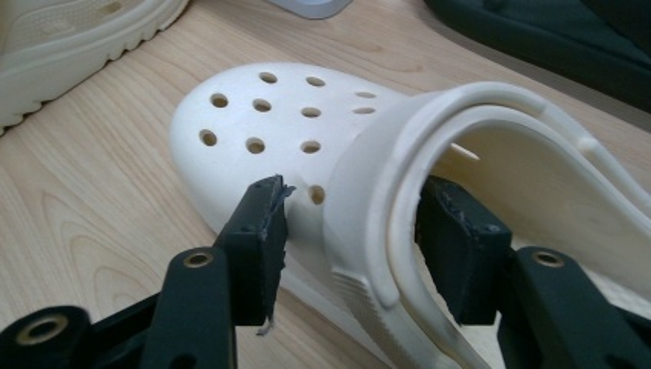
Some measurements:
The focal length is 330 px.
What's the depth to the spot at pixel 86,146?
23.2 cm
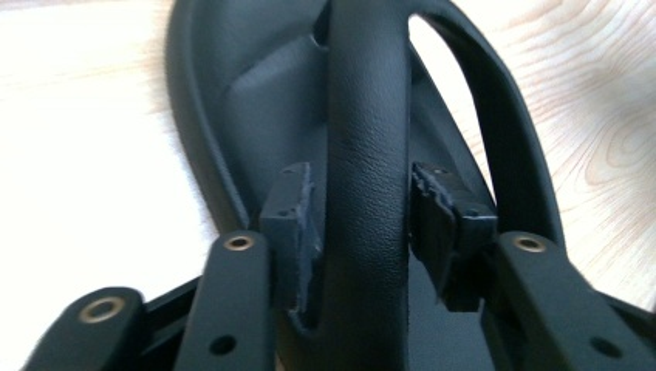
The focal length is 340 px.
What's the depth to the spot at pixel 81,98?
12.6 cm
